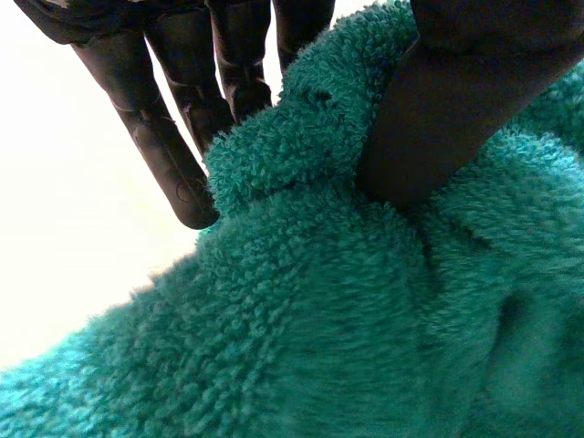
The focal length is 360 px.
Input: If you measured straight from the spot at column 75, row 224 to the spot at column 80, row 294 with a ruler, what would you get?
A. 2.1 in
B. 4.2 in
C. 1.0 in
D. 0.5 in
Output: B. 4.2 in
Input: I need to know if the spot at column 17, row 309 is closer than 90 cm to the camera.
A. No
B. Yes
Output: B. Yes
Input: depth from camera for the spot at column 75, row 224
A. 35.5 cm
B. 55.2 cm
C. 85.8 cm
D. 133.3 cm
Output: B. 55.2 cm
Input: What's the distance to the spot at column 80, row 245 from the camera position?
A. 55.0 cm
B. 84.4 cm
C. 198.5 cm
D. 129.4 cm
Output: A. 55.0 cm
